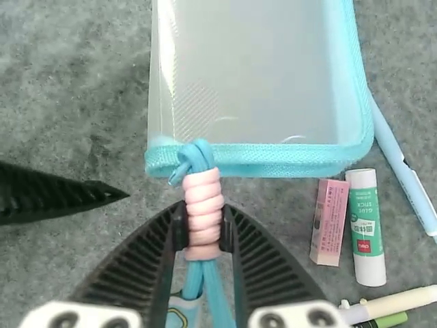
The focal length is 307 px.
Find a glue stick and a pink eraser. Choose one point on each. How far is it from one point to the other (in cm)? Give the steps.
Glue stick: pixel (366, 225), depth ~ 21.3 cm
Pink eraser: pixel (329, 221), depth ~ 21.1 cm
Difference in the image plane ~ 2.6 cm
Depth difference = 21.3 - 21.1 = 0.2 cm
Distance = sqrt(difference in the image plane**2 + depth difference**2) = sqrt(2.6**2 + 0.2**2) = 2.6 cm
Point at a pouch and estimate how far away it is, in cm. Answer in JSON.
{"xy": [253, 75], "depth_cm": 21.7}
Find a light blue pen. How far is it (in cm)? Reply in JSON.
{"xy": [404, 171], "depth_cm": 22.3}
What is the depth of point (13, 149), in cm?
20.1
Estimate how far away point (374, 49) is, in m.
0.232
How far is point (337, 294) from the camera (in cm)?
22.8
